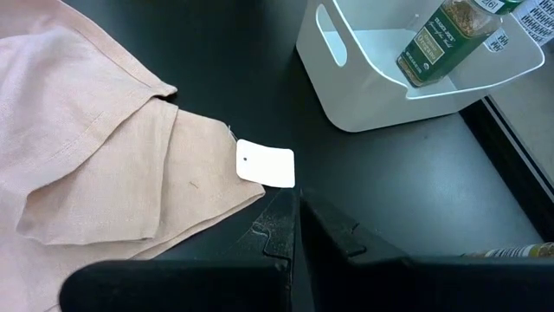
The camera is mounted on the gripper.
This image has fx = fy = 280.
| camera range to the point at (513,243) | 25.5 cm |
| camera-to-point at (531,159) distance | 28.7 cm |
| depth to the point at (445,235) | 24.1 cm |
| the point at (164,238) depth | 17.9 cm |
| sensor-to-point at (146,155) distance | 19.4 cm |
